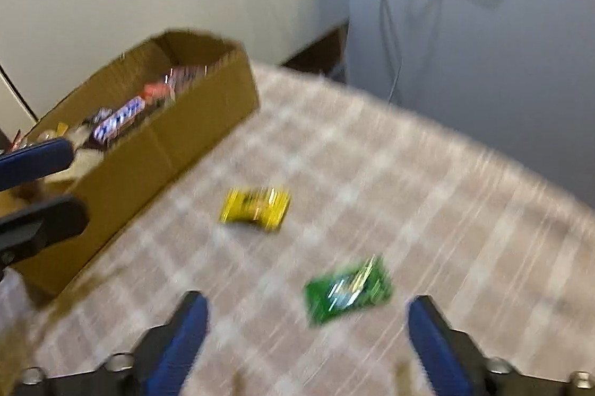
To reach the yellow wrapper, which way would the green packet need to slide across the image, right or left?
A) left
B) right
A
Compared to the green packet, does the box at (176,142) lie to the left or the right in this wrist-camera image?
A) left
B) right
A
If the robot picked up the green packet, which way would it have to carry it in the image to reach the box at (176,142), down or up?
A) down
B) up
B
